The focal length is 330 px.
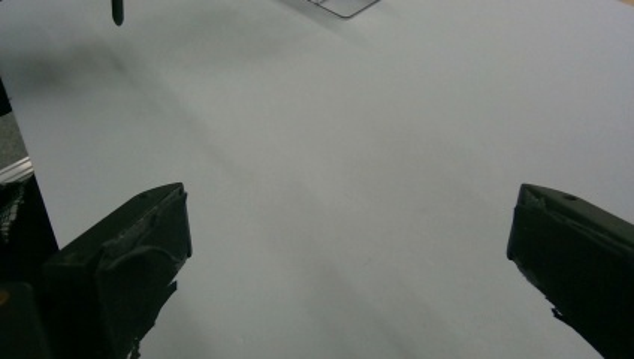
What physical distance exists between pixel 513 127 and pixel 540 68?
77mm

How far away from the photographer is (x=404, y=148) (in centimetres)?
23.0

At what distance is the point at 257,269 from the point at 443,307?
0.103 metres

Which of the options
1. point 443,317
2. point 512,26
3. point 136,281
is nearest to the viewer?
point 136,281

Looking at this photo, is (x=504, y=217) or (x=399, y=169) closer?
(x=504, y=217)

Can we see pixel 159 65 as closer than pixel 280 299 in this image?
No

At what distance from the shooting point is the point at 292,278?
18.4 cm

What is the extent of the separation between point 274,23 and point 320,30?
0.050 m

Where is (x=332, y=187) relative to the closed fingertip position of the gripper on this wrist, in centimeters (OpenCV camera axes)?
(0.2, -0.1, 10.4)

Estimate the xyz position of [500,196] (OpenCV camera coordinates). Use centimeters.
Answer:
(11.6, 1.1, 20.4)

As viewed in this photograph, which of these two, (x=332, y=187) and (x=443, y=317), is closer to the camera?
(x=443, y=317)

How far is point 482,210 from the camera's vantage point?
20.0 centimetres

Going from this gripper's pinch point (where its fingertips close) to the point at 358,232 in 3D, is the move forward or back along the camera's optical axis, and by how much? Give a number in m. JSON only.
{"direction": "forward", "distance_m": 0.085}

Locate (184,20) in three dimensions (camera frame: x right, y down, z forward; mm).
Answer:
(-139, -168, 341)

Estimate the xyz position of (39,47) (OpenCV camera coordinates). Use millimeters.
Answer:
(-280, -134, 327)

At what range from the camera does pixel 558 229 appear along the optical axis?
72 millimetres

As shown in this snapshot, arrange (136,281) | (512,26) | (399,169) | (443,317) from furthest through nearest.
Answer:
(512,26) > (399,169) > (443,317) > (136,281)

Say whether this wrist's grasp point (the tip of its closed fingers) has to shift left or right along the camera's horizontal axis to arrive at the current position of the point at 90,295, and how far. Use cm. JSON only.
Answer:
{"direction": "left", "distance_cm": 4.8}

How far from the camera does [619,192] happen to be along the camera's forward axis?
0.200 m

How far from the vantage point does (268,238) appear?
7.82 inches

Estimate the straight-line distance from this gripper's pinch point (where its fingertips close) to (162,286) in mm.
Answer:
61

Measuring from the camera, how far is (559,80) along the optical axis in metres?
0.257

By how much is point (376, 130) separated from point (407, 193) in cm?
5.7

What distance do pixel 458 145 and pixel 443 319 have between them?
4.67 inches

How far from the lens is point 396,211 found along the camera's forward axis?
203 millimetres

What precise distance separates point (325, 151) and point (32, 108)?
25.9 cm

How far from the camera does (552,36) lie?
28.9 centimetres
